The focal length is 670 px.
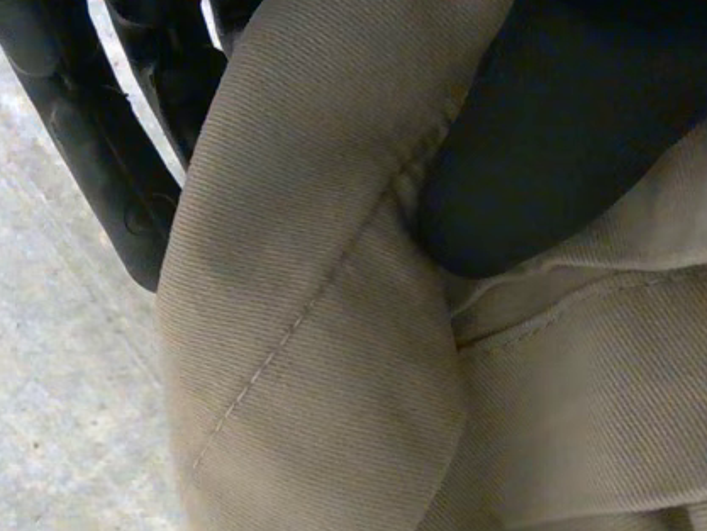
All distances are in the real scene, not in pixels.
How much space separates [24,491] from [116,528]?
0.093 metres

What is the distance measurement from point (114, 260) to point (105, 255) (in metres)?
0.010

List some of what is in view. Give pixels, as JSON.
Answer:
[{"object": "shorts", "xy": [343, 426]}]

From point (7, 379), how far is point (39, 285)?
96 mm

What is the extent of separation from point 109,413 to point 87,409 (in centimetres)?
2.1

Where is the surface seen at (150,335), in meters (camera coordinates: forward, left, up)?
(0.695, 0.214, -0.073)

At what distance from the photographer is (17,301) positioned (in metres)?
0.651

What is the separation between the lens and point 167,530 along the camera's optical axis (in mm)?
657

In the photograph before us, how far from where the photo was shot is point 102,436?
0.653m

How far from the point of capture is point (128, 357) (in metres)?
0.680

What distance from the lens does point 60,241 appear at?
680 millimetres

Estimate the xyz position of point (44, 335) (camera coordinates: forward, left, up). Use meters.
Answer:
(0.654, 0.307, -0.069)

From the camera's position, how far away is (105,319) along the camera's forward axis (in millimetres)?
681

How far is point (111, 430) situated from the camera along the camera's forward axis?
25.89 inches

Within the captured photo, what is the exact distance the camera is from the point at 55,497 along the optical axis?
24.55 inches
